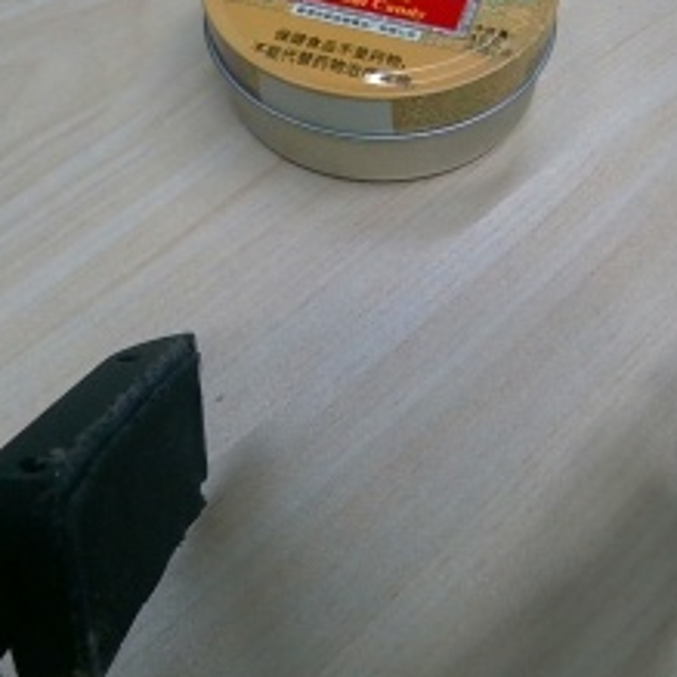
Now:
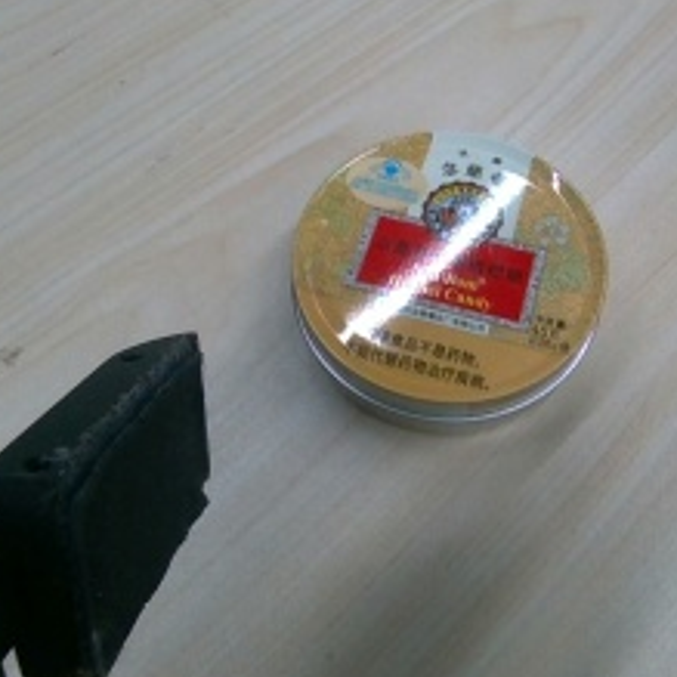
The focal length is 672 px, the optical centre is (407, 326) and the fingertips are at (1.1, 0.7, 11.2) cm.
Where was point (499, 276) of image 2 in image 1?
out of view
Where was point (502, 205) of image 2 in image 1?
out of view
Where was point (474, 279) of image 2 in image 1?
out of view
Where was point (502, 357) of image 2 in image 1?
[434, 60]
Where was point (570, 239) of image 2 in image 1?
out of view
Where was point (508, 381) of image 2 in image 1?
[439, 81]
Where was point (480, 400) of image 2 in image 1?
[405, 98]
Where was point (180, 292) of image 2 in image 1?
[88, 48]
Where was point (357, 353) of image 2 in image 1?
[265, 53]
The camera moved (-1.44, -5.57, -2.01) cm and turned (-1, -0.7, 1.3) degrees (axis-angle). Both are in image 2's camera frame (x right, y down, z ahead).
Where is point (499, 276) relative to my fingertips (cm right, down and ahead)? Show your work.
In image 1: out of view, so can't triangulate
Depth ≈ 14.6 cm
Right of the camera = (x − centre x) × depth ÷ focal length = (499 − 407) × 14.6 ÷ 672 = 2.0 cm
Down from the camera = (y − centre y) × depth ÷ focal length = (276 − 326) × 14.6 ÷ 672 = -1.1 cm
Offset = (right, down, depth) − fingertips = (2.0, -1.1, 14.6) − (1.1, 0.7, 11.2) = (0.9, -1.8, 3.4) cm
Between the fingers? no
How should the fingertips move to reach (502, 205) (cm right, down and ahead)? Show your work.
In image 1: out of view, so can't triangulate
Depth ≈ 15.4 cm
Right of the camera = (x − centre x) × depth ÷ focal length = (502 − 407) × 15.4 ÷ 672 = 2.2 cm
Down from the camera = (y − centre y) × depth ÷ focal length = (205 − 326) × 15.4 ÷ 672 = -2.8 cm
Offset = (right, down, depth) − fingertips = (2.2, -2.8, 15.4) − (1.1, 0.7, 11.2) = (1.1, -3.5, 4.2) cm
Between the fingers? no
